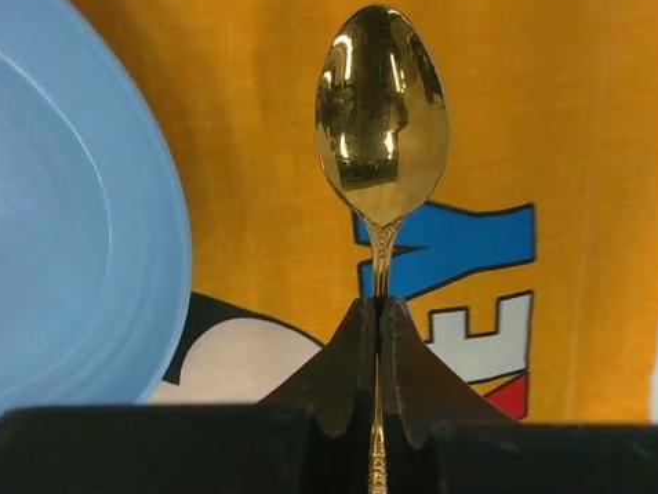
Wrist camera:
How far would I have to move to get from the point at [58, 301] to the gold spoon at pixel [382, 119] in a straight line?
13.8 cm
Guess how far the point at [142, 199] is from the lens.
17.6 cm
